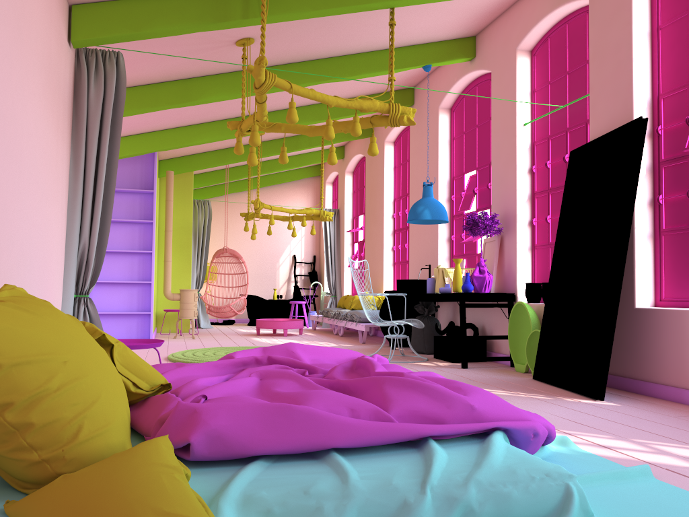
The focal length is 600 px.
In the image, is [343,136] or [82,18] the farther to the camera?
[343,136]

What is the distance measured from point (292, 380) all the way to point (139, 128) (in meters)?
6.55

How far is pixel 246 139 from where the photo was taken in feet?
34.4

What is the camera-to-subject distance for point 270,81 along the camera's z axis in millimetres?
4635

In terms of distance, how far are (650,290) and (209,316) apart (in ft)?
37.4

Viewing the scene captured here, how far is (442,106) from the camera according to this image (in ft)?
28.6

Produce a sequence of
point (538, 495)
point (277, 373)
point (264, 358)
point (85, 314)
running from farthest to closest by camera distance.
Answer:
point (85, 314) > point (264, 358) > point (277, 373) > point (538, 495)

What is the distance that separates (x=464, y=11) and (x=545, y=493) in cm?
598

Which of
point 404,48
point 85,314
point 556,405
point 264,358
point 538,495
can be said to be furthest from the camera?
point 404,48

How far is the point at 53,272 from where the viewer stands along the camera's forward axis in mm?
4132

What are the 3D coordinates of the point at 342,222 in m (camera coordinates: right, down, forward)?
(-0.05, -0.98, 13.58)

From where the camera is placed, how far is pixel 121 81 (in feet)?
16.0

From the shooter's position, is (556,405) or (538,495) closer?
(538,495)

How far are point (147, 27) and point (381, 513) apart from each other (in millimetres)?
4153

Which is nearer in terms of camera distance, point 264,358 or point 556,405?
point 264,358

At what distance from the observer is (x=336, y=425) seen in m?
2.10

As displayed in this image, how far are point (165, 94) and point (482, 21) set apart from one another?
3.82 metres

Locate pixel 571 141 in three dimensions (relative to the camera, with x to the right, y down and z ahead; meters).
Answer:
(2.33, -1.27, 6.13)

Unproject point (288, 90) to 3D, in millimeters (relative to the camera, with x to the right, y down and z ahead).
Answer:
(-449, -1397, 4771)

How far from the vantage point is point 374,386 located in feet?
8.10

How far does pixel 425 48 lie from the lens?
24.6 feet

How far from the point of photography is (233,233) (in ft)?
49.0

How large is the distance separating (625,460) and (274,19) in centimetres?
413
